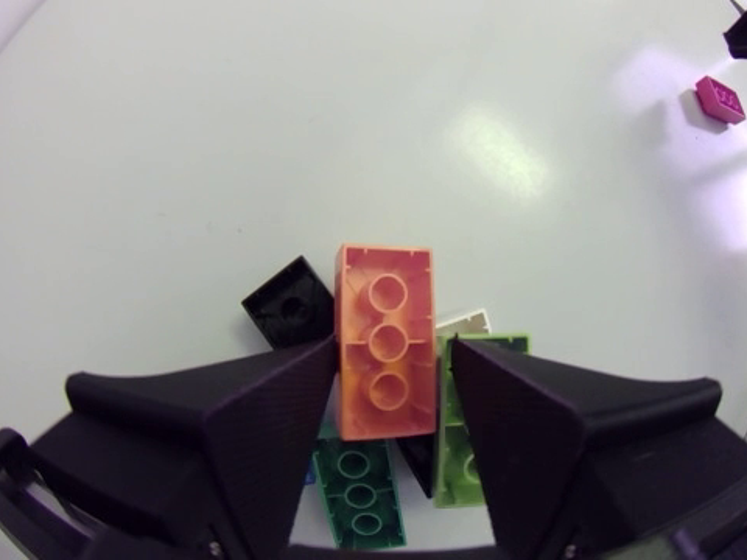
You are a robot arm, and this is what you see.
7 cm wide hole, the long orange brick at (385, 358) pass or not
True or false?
True

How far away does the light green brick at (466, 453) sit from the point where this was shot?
11.3 cm

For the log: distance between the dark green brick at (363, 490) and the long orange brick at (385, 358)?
6.3 cm

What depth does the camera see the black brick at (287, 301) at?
13.2 cm

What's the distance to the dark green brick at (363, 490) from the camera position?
12.6 cm

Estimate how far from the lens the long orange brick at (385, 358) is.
12.7 cm

